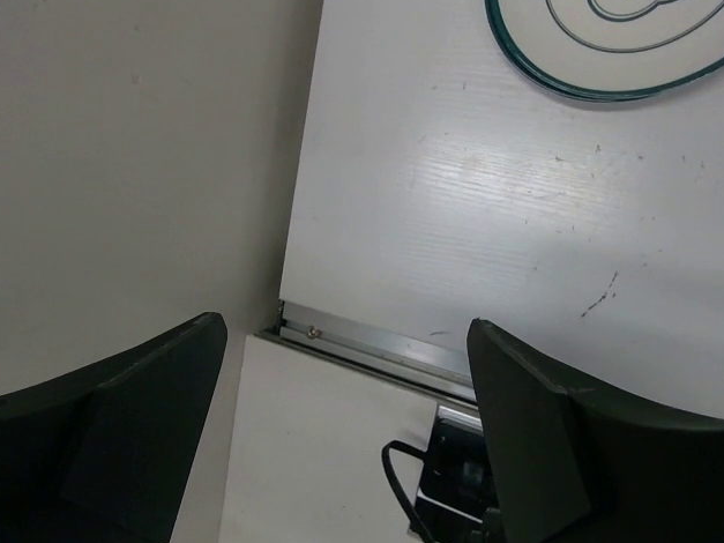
### quick q: the white plate seen at (616, 41) under 580 mm from the cam?
Yep

### Could you tell me how far apart the spot at (311, 225) and the spot at (397, 193) really are, in millimetres? A rough figure will do.
86

### What distance is the spot at (397, 193) from the camera at, in millimetres? A rough figure will do.
375

### distance camera the spot at (497, 58)
Measure in millimetres. A rough figure will do.
335

### If I'm looking through this camera, how far away is the spot at (439, 27), in millimetres? A rough figure will do.
350

### How far is it from the white plate seen at (616, 41) over to the spot at (83, 38), in millimetres? A rough figure will do.
329

### am i right that the spot at (543, 339) is further from camera than the spot at (311, 225)
Nope

### Looking at this photo, would you say the spot at (425, 310) is nearer to the camera than the spot at (83, 38)?
Nope

